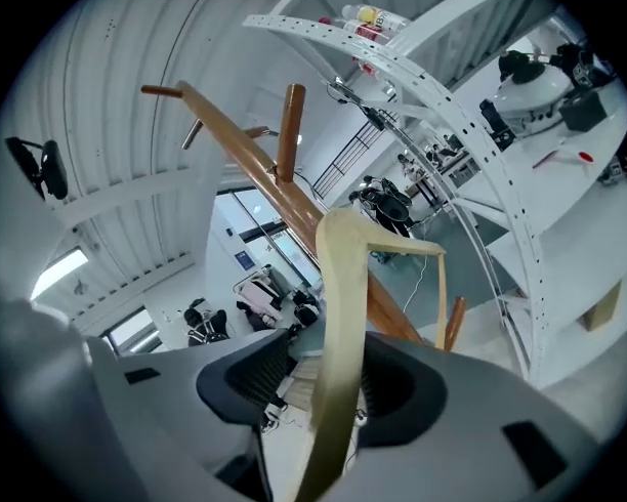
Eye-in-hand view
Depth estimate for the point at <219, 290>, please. Approx. 2.37 m.
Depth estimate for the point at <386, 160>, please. Approx. 4.17 m.
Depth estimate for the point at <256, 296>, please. Approx. 2.44 m.
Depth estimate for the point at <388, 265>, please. Approx. 2.33 m.
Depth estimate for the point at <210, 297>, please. Approx. 2.21 m.
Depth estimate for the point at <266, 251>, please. Approx. 3.84 m.
